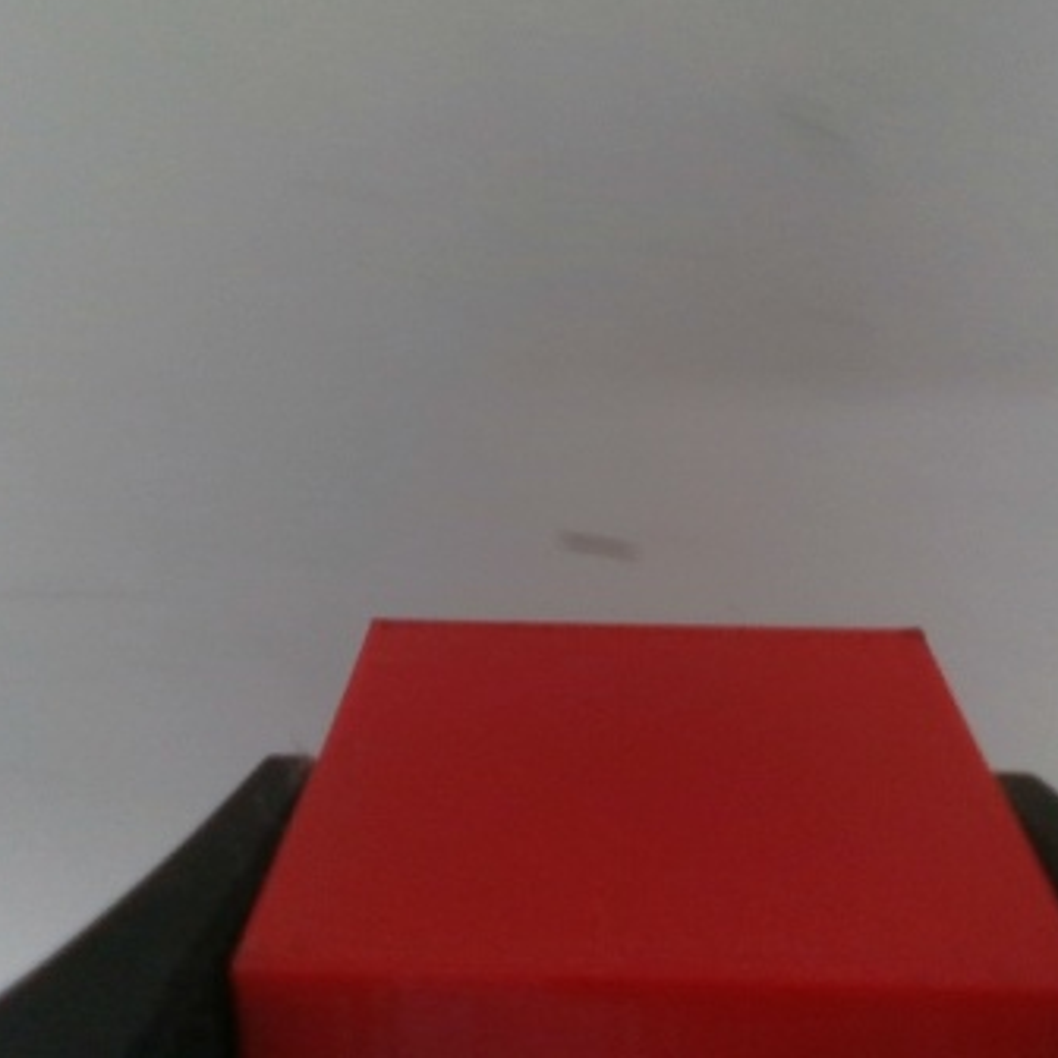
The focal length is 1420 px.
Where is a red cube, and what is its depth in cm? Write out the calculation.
Pixel: (659, 842)
Opposite edges: (284, 839), (1021, 839)
Size in the image = 1021 − 284 = 737 px
Physical size ≈ 5.2 cm
Depth = focal length × physical size / size in the image = 1420 × 5.2 / 737 = 10.0 cm
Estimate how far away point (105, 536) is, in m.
0.20
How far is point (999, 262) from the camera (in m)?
0.18
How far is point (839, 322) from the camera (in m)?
0.18
